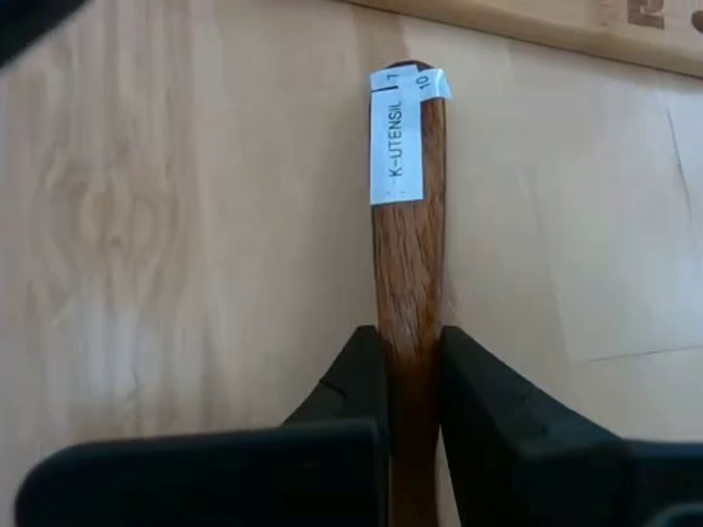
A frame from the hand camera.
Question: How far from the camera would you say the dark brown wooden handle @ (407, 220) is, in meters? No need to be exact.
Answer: 0.10 meters.

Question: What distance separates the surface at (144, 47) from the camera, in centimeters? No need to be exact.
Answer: 12 centimeters.

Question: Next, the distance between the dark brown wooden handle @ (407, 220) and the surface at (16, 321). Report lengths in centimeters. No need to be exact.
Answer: 9 centimeters.

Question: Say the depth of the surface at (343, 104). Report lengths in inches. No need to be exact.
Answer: 5 inches.

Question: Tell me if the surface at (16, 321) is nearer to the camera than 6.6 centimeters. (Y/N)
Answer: N.

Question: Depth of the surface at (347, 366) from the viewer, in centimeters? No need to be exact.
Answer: 8 centimeters.

